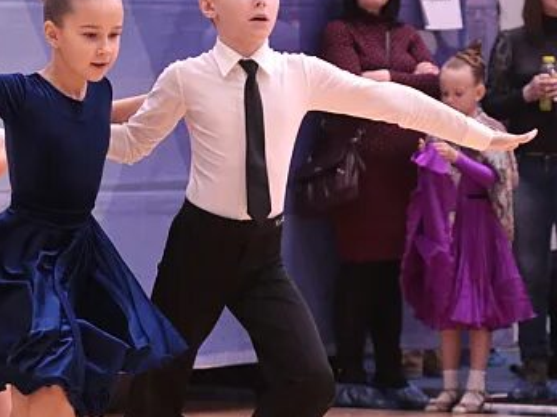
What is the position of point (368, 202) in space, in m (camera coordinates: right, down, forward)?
(0.38, -0.02, 19.12)

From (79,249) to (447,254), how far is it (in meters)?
8.65

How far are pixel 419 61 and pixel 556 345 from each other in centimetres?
167

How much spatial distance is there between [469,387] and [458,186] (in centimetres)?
84

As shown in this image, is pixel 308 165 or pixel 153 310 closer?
pixel 153 310

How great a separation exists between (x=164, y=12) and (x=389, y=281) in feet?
5.69

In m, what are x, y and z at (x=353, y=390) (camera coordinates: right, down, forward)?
(0.32, 0.78, 19.25)

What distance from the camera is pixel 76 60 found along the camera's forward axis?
10.3m

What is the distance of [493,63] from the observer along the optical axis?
18.9m

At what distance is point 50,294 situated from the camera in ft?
32.7

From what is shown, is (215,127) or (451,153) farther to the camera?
(451,153)

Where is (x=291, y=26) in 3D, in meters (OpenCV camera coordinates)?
(0.05, -0.78, 19.16)

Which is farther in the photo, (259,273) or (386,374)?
(386,374)

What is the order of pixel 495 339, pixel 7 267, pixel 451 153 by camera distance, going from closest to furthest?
pixel 7 267, pixel 451 153, pixel 495 339

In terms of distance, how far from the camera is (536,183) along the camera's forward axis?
18729 mm

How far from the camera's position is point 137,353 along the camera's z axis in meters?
9.88

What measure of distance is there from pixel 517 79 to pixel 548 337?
2.20 metres

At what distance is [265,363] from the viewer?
10.5m

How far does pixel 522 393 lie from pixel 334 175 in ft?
4.11

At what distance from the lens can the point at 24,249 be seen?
10136mm

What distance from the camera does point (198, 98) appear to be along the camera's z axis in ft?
34.4

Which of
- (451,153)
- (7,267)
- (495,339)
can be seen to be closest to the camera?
(7,267)

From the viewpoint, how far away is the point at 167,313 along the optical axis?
10514 mm
